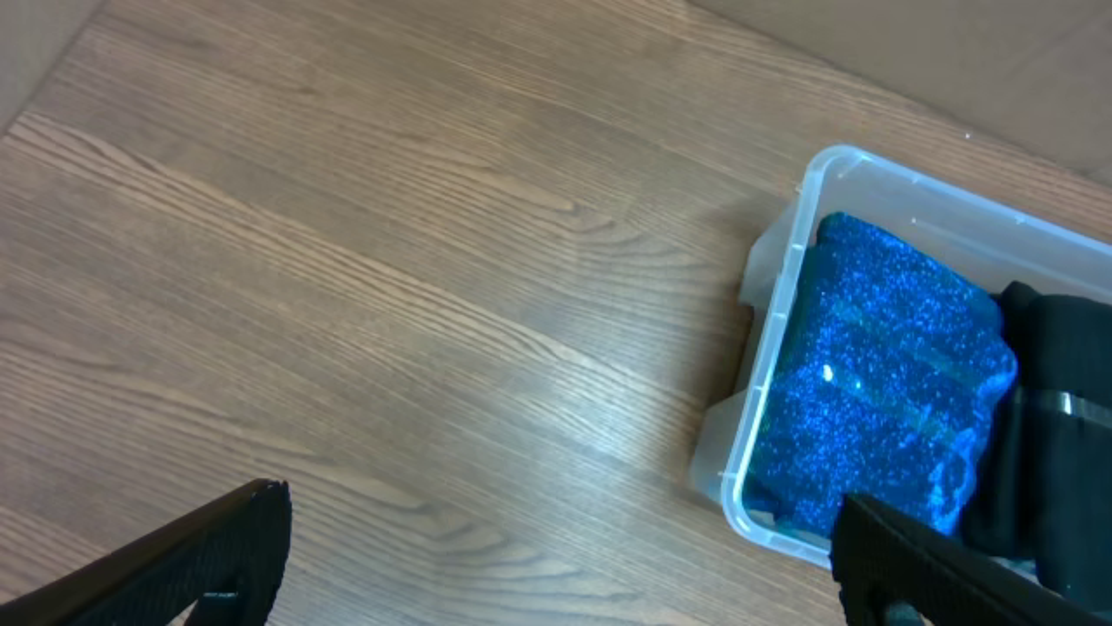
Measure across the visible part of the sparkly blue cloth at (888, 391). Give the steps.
Real size ≈ 14.8 cm
Edges: (778, 361), (991, 420)
Size in the image = √((991 - 778)² + (420 - 361)²) = 221 px
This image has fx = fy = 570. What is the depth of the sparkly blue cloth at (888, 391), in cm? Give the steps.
Distance = focal length · real size / size in the image = 570 · 14.8 / 221 = 38.2 cm
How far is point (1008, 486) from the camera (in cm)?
35.4
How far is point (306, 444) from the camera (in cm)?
44.6
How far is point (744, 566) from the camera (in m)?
0.46
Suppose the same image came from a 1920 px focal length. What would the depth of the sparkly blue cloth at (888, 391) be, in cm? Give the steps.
Distance = focal length · real size / size in the image = 1920 · 14.8 / 221 = 128.6 cm
